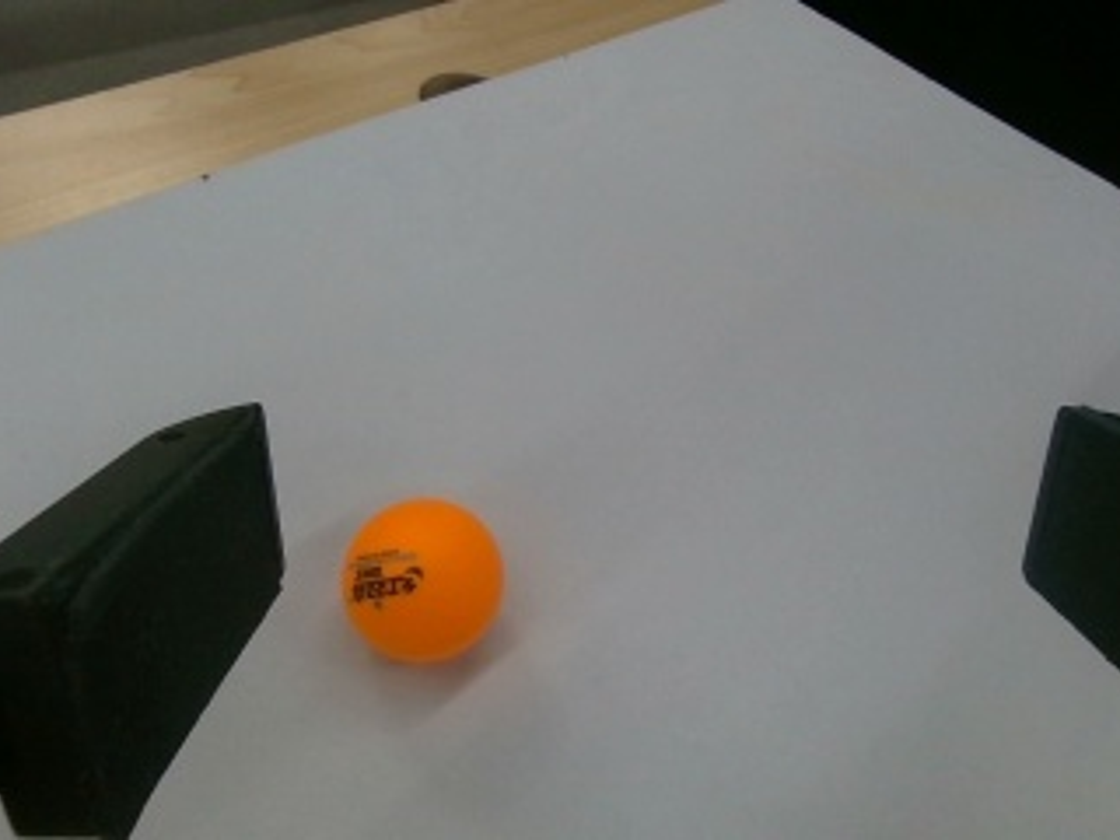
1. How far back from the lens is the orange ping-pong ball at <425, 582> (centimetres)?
The depth is 17.3 cm.
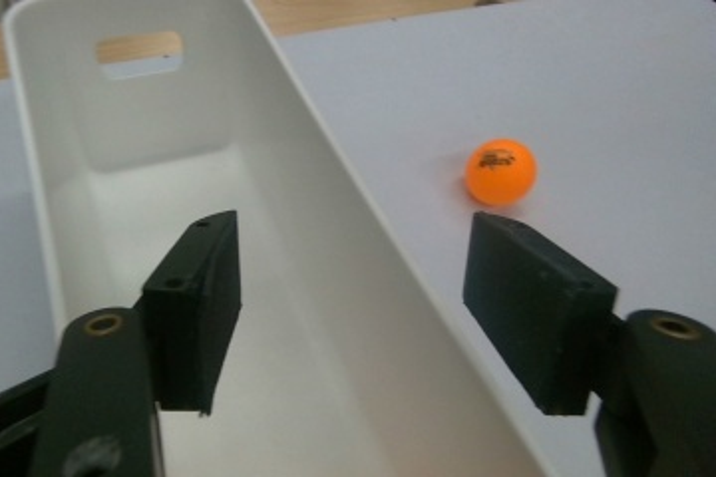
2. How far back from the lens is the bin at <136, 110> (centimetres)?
The depth is 23.1 cm.
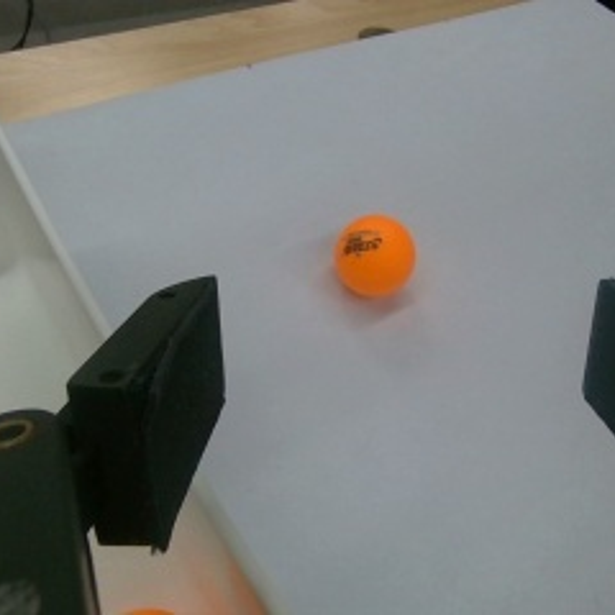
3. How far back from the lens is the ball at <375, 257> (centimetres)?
The depth is 25.9 cm.
